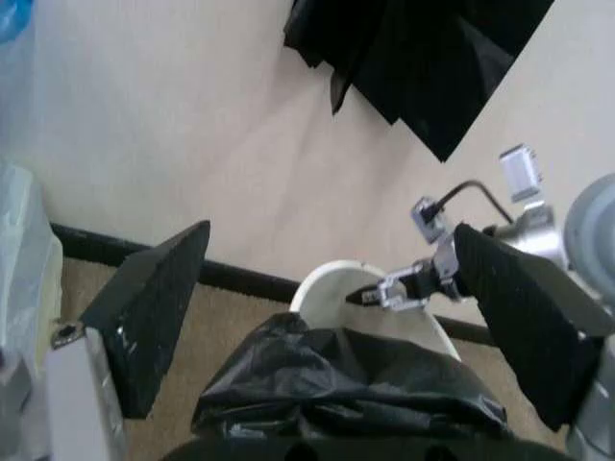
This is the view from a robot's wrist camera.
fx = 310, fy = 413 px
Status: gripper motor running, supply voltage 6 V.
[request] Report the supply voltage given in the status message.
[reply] 6 V
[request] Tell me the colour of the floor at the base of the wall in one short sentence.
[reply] The floor is brown.
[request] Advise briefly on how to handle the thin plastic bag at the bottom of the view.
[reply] Grip gently to avoid tearing it.
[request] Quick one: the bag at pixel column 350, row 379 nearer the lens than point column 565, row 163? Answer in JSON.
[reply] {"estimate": true}
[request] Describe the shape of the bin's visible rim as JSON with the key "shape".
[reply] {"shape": "rounded"}
